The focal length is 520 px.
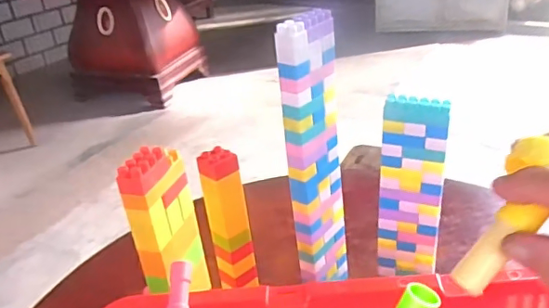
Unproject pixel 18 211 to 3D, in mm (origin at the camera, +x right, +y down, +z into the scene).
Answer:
(-815, 185, 1776)

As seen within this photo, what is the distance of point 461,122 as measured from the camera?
2261 mm

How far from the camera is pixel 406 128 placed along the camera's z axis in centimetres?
53.5

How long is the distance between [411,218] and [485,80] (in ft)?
6.312

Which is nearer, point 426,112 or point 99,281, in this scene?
point 426,112

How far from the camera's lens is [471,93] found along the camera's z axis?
2.283 metres

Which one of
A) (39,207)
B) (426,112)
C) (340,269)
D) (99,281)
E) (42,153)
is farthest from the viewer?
(42,153)

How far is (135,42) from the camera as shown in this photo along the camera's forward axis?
2.334 meters

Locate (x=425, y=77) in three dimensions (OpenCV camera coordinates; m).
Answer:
(0.712, -0.360, 2.377)

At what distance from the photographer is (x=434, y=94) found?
230.8 centimetres

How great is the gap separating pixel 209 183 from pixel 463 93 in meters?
2.023

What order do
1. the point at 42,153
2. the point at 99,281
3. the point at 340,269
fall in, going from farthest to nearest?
the point at 42,153, the point at 99,281, the point at 340,269

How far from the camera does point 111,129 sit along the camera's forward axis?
87.71 inches

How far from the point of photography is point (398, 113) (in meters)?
0.529

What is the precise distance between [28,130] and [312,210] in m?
1.856

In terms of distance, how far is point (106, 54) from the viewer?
2.375 metres

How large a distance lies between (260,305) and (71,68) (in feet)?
7.405

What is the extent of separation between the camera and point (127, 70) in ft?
7.867

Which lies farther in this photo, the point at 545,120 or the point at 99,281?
the point at 545,120

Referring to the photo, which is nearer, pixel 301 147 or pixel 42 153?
pixel 301 147

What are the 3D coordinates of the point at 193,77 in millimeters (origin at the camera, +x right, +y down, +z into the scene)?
(-382, -371, 2592)

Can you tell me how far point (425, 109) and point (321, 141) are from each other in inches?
4.62

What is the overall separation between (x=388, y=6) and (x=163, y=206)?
2497 mm
